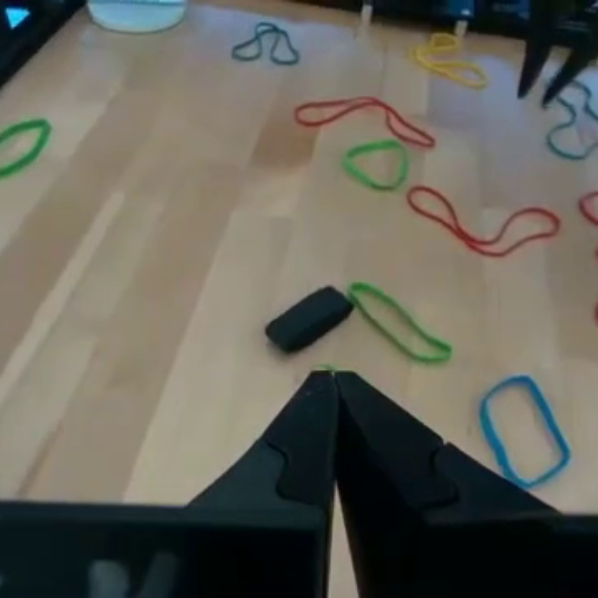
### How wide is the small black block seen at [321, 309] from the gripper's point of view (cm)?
Around 2.6 cm.

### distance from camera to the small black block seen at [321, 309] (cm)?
Around 33.5 cm.

